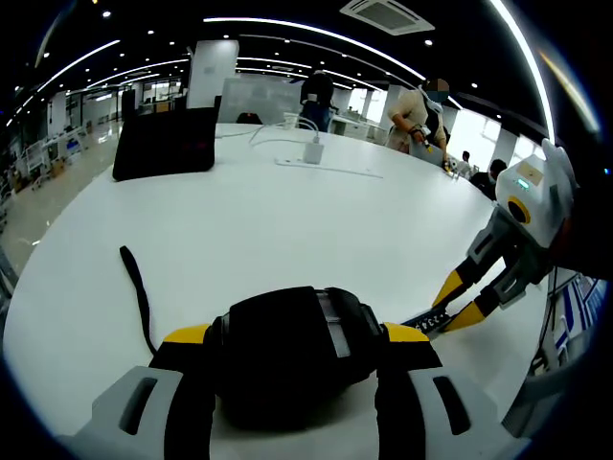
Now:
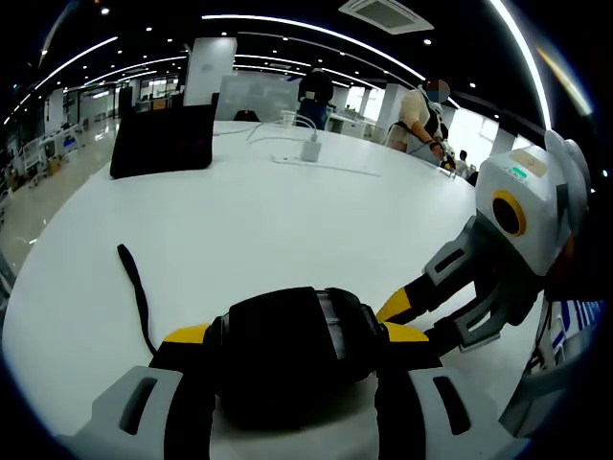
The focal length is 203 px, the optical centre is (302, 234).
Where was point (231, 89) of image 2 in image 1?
[233, 92]
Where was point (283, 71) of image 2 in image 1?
[286, 73]
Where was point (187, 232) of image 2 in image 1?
[189, 234]
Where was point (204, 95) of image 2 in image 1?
[207, 98]
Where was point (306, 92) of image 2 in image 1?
[308, 94]
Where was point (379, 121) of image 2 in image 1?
[382, 122]
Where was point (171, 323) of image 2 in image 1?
[172, 323]
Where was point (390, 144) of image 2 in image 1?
[392, 145]
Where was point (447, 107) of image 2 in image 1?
[450, 108]
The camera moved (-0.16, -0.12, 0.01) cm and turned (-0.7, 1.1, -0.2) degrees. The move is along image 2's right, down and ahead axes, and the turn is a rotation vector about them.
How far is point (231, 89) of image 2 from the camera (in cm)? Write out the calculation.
In image 1: (233, 92)
Lens distortion: too large to triangulate
Estimated depth ≈ 89.2 cm
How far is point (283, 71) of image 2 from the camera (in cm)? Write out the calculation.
In image 1: (286, 73)
Lens distortion: too large to triangulate
Estimated depth ≈ 488.8 cm
